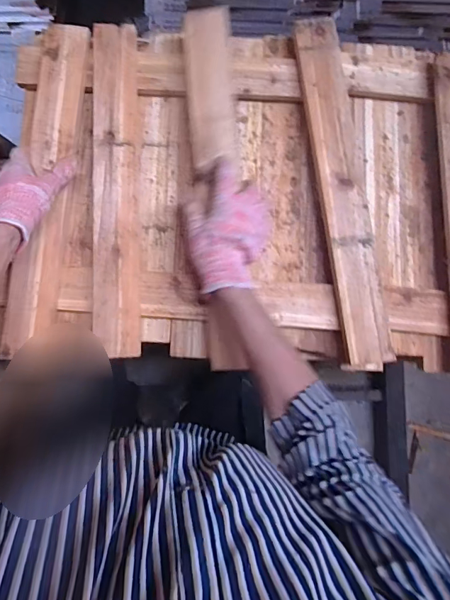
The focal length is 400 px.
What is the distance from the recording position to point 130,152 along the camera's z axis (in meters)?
0.55

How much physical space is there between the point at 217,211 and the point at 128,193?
145mm

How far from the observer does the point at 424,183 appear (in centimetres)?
64.3

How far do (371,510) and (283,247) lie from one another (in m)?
0.37

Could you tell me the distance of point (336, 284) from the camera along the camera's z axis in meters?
0.59

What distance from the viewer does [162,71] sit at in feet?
1.87

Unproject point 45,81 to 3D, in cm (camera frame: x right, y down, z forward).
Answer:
(-26.8, -32.5, 52.6)

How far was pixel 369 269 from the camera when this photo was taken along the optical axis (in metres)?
0.59

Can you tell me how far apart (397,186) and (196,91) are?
355 millimetres

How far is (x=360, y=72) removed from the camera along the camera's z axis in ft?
1.96

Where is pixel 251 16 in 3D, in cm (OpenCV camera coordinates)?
(7.9, -82.7, 102.9)

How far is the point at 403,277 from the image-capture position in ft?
2.12

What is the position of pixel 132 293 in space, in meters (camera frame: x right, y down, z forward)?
(-0.130, -0.015, 0.559)

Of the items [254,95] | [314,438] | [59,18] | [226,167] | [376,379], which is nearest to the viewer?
[314,438]

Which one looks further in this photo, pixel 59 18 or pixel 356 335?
pixel 59 18

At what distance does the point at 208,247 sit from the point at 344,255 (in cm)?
21.5

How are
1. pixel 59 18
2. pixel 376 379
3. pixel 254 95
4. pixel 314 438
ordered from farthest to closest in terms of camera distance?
pixel 376 379 > pixel 59 18 > pixel 254 95 > pixel 314 438

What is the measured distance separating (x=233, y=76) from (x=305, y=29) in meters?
0.14

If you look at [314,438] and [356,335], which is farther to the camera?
[356,335]

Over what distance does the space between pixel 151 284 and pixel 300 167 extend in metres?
0.29

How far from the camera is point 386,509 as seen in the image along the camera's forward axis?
1.118ft

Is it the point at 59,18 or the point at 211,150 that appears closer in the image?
the point at 211,150

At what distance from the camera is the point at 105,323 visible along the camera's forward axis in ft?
1.82
